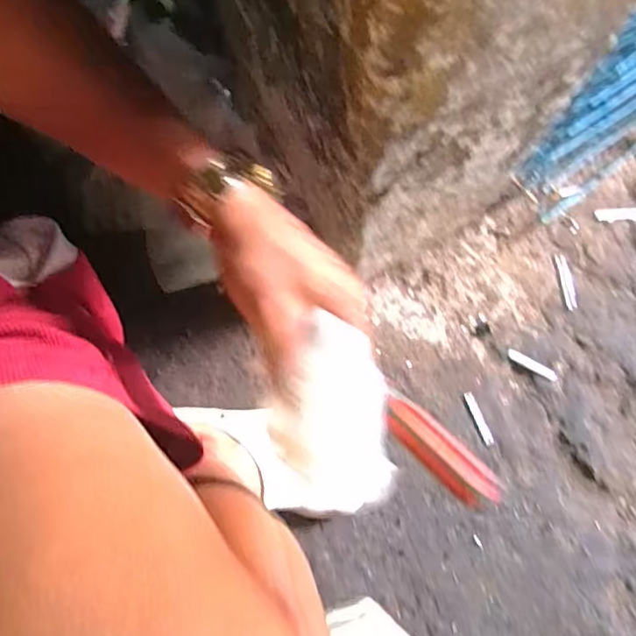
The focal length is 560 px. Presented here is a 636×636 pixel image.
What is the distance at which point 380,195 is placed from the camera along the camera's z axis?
17.57 inches

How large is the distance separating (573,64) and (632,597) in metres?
0.576

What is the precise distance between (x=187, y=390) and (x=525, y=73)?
19.29 inches

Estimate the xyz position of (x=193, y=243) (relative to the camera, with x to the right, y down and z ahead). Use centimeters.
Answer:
(-15.4, -9.2, 68.5)

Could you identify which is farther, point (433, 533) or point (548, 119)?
point (433, 533)

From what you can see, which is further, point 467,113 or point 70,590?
point 467,113

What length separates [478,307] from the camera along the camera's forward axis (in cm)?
68.0

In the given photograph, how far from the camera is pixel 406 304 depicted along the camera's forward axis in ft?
2.244

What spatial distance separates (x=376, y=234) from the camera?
53.9 cm

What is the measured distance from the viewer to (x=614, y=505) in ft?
2.142

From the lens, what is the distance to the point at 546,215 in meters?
0.682

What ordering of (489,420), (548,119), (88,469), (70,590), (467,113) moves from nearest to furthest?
(70,590), (88,469), (467,113), (548,119), (489,420)

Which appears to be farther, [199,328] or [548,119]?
[199,328]

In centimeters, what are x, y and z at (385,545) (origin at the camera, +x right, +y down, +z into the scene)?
(7.8, 26.4, 64.5)

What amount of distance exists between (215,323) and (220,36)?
387mm

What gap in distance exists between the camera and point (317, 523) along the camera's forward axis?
0.639 m

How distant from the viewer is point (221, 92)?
2.245 feet

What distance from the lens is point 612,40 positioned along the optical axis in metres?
0.395

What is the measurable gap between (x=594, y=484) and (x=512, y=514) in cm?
10.5

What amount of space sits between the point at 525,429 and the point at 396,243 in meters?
0.280

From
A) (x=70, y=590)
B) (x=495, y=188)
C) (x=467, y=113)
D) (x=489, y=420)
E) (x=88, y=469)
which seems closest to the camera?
(x=70, y=590)

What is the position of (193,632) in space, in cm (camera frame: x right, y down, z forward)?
(-4.0, 10.0, 17.7)

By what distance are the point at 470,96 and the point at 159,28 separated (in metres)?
0.504
